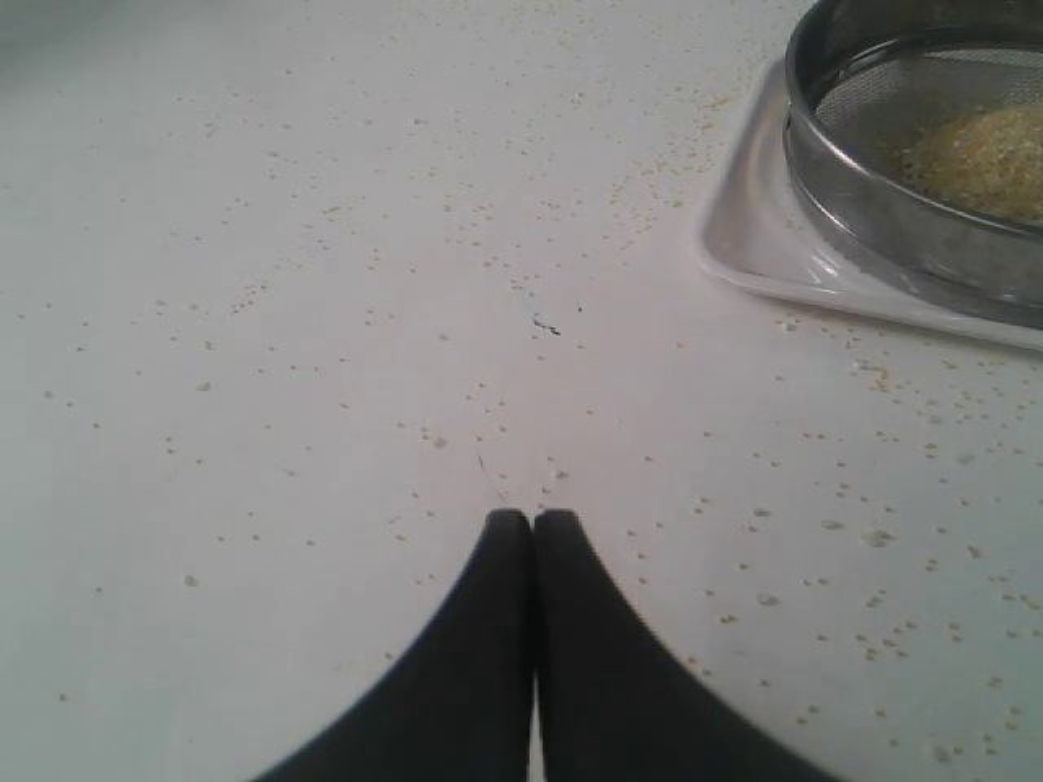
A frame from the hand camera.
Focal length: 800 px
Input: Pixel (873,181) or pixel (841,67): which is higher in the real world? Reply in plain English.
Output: Pixel (873,181) is higher.
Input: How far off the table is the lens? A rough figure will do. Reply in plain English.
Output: It's 0.23 m up.
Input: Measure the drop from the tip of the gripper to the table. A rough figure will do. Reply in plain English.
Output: The drop is 0.12 m.
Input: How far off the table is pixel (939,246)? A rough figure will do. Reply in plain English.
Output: It's 0.03 m up.
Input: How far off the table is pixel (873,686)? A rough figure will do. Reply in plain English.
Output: Its height is 0.00 m.
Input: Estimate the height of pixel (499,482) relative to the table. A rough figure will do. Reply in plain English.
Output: It's 0.00 m up.
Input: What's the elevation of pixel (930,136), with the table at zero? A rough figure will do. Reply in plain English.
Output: Its height is 0.02 m.
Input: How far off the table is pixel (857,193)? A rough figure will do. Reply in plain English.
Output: Its height is 0.04 m.
